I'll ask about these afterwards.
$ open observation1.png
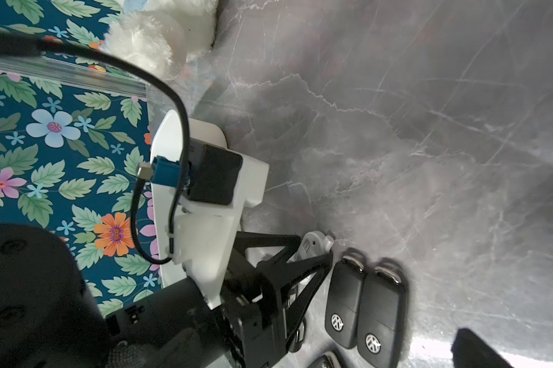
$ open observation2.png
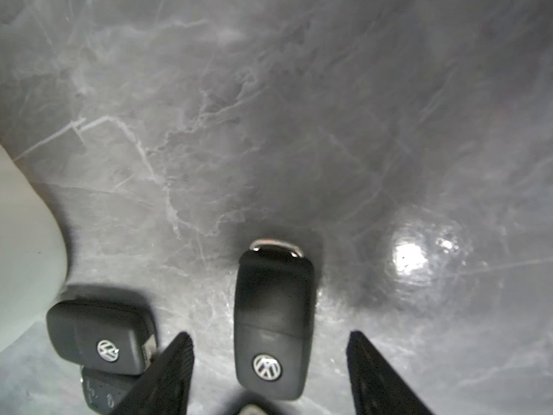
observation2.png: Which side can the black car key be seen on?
Left
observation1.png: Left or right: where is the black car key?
Right
